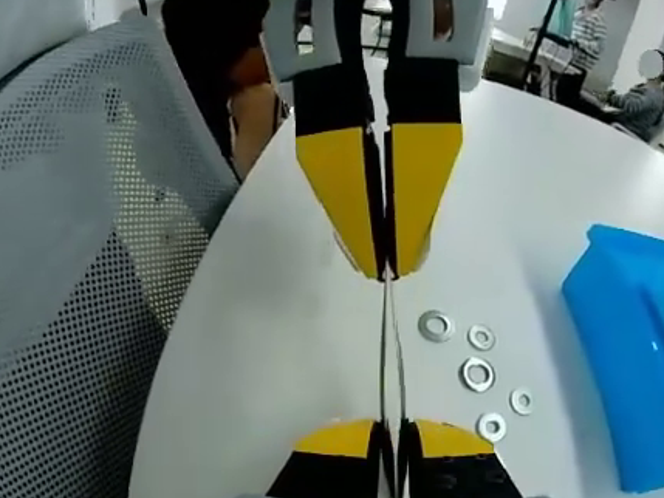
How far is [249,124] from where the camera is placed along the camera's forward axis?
0.727m

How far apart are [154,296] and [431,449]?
192mm

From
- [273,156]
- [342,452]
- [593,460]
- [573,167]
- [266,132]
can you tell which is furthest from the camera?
[266,132]

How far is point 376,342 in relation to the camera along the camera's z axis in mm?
158

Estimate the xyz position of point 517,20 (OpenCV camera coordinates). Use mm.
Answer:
(2069, -2918, 2822)

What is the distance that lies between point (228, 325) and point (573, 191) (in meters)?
0.347

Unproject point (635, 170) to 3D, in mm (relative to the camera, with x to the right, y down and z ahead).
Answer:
(498, -150, 363)

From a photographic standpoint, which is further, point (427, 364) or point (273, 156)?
point (273, 156)

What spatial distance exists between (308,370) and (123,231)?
149 mm

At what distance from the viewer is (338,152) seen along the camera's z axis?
92 millimetres

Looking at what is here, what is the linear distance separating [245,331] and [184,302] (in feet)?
0.141

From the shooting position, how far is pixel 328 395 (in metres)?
0.139

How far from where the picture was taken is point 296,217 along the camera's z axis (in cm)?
22.2

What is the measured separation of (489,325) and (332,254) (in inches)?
4.04

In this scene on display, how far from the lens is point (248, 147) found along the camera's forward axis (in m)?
0.744

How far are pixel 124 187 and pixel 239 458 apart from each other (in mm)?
175

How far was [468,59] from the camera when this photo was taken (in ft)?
0.263

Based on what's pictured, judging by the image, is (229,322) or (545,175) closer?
(229,322)

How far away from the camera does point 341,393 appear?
5.48 inches

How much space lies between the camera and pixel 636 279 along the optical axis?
0.569ft

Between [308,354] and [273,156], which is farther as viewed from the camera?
[273,156]

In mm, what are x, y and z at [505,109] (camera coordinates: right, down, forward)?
(264, -233, 436)

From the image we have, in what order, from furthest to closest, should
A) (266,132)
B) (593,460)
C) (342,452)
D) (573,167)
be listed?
(266,132)
(573,167)
(593,460)
(342,452)
